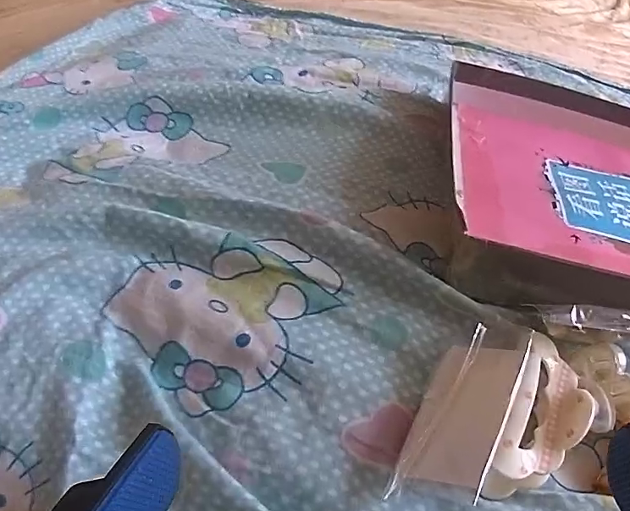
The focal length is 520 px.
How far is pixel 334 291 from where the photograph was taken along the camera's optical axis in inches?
10.18

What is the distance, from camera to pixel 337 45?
0.479 m

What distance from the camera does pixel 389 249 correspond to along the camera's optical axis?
0.259 meters

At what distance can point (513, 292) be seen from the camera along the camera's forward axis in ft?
0.813

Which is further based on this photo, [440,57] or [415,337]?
[440,57]

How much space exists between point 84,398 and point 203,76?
0.924 ft

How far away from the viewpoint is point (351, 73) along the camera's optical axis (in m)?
0.419

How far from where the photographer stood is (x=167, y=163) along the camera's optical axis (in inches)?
12.68

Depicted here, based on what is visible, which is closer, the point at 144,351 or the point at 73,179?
the point at 144,351

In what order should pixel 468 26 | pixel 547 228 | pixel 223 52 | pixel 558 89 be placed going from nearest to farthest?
pixel 547 228
pixel 558 89
pixel 223 52
pixel 468 26

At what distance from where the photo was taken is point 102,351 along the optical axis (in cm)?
23.2

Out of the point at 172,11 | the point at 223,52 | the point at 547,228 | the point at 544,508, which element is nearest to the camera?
the point at 544,508

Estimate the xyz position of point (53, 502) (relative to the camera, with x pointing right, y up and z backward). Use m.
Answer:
(-0.113, -0.099, -0.181)

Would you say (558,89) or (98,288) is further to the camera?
(558,89)

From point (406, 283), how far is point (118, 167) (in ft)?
0.641

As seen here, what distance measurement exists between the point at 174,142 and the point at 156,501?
29.6cm

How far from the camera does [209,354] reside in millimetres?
233

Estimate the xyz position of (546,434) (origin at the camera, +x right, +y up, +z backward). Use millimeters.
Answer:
(95, -75, -192)

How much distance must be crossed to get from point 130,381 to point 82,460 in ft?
0.144

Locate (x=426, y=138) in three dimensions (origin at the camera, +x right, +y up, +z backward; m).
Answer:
(0.078, 0.084, -0.359)

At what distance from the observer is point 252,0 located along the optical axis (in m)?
0.538

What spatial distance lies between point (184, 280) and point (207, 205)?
49 millimetres

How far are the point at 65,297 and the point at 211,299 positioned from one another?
0.260 ft
